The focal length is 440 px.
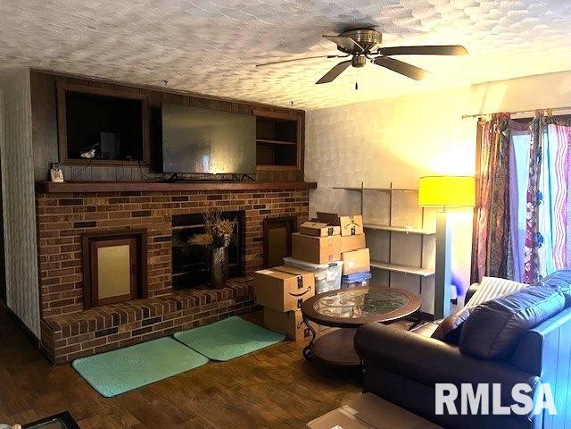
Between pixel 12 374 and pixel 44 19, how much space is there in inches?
99.9

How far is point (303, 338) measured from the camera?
3.95m

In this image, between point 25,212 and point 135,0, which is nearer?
point 135,0

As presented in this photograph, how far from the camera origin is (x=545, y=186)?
3.44 m

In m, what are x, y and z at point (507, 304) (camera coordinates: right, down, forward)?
(1.03, 0.42, 2.03)

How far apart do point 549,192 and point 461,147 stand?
0.89 meters

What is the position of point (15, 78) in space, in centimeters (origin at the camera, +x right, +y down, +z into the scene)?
(-227, -114, 367)

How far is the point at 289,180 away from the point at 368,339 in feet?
10.8

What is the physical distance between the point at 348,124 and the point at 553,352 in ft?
11.4

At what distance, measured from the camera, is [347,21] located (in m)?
2.37

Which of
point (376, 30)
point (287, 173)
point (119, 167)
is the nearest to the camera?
point (376, 30)

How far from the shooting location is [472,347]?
2004 millimetres

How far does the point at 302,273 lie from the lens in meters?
3.98

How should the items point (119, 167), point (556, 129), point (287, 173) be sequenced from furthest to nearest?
point (287, 173), point (119, 167), point (556, 129)

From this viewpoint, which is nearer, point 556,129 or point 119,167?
point 556,129

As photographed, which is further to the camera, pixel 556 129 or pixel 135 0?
pixel 556 129

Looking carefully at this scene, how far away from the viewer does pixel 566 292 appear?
2.32 metres

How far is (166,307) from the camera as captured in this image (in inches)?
159

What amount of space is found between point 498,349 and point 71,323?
3100 millimetres

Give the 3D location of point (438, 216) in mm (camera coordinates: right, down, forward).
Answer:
(1337, 19, 3818)

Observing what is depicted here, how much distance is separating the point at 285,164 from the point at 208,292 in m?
2.02

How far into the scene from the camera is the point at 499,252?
3705 mm

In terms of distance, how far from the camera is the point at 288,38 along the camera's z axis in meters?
2.66
